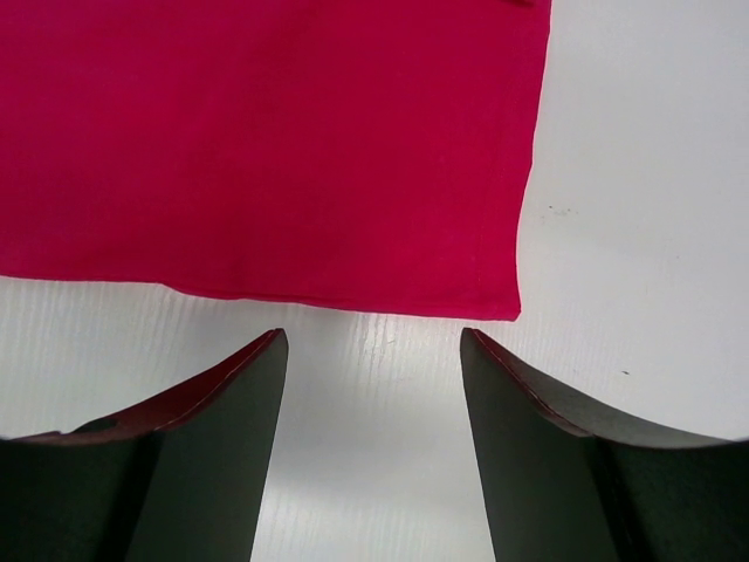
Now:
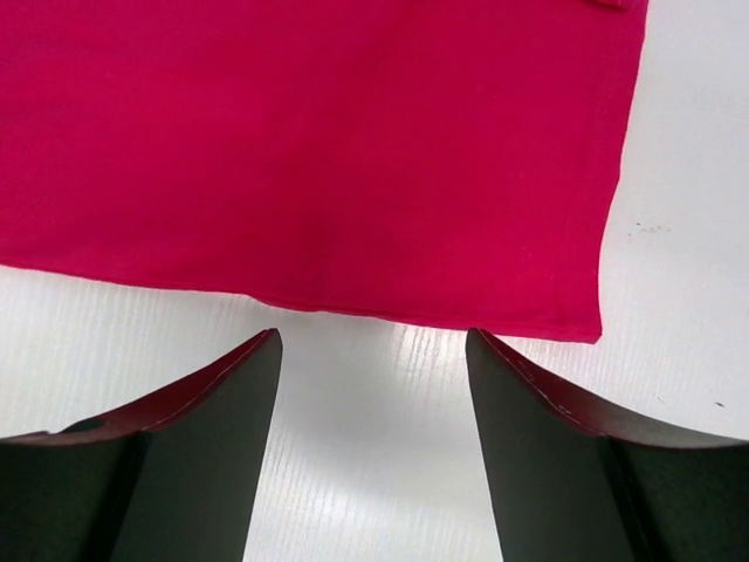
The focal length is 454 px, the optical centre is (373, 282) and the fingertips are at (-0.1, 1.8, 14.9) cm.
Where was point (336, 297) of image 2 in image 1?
[259, 285]
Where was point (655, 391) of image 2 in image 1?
[571, 363]
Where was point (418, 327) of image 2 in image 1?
[343, 311]
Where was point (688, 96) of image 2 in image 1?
[589, 89]
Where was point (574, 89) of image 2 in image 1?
[487, 80]
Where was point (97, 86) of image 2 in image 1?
out of view
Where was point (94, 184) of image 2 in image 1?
out of view
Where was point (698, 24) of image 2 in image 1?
[595, 23]
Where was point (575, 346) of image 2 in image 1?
[497, 323]
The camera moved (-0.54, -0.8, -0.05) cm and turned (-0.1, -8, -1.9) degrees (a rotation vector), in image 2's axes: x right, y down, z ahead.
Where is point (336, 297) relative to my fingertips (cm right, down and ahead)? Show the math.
In image 1: (259, 285)
Lens distortion: small
Without the rotation = (259, 285) rotated by (0.1, 8, 1.9) degrees = (324, 281)
Parallax in y = 281 - 297 = -16 px
Pixels from centre = 281 - 282 = -1 px
Depth = (focal length * move down - pixels from centre * move ahead) / parallax = (454 * (-0.8) - (-1) * (-0.05)) / (-16) = (-363.2 - 0.05) / (-16) = -363.25 / (-16) = 22.7 cm
Right of the camera = (x - centre x) * depth / focal length = (336 - 373) * 22.7 / 454 = -1.8 cm
Down from the camera = (y - centre y) * depth / focal length = (297 - 282) * 22.7 / 454 = 0.8 cm
Offset = (right, down, depth) - fingertips = (-1.8, 0.8, 22.7) - (-0.1, 1.8, 14.9) = (-1.7, -1.0, 7.8) cm
If I closed now, would that point be between the fingertips? no
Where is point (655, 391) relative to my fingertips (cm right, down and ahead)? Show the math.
In image 1: (571, 363)
Lens distortion: small
Without the rotation = (571, 363) rotated by (0.1, 8, 1.9) degrees = (649, 376)
Parallax in y = 376 - 391 = -15 px
Pixels from centre = 376 - 282 = 94 px
Depth = (focal length * move down - pixels from centre * move ahead) / parallax = (454 * (-0.8) - 94 * (-0.05)) / (-15) = (-363.2 - (-4.7)) / (-15) = -358.5 / (-15) = 23.9 cm
Right of the camera ~ 15.1 cm
Down from the camera ~ 5.9 cm
Offset = (right, down, depth) - fingertips = (15.1, 5.9, 23.9) - (-0.1, 1.8, 14.9) = (15.2, 4.1, 9.0) cm
If I closed now, would that point be between the fingertips? no
